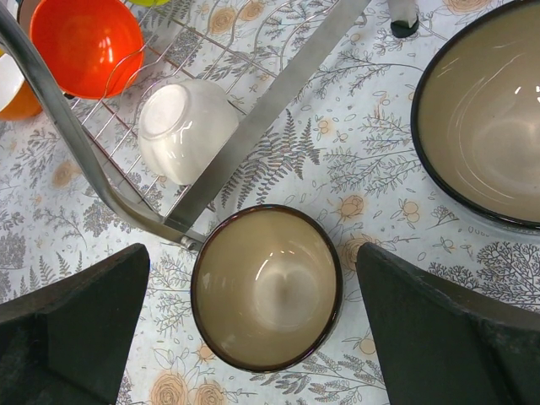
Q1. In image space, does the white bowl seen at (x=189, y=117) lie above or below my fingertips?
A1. above

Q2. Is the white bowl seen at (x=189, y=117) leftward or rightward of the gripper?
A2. left

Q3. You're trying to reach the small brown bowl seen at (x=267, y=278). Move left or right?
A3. right

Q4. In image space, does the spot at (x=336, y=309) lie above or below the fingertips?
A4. below

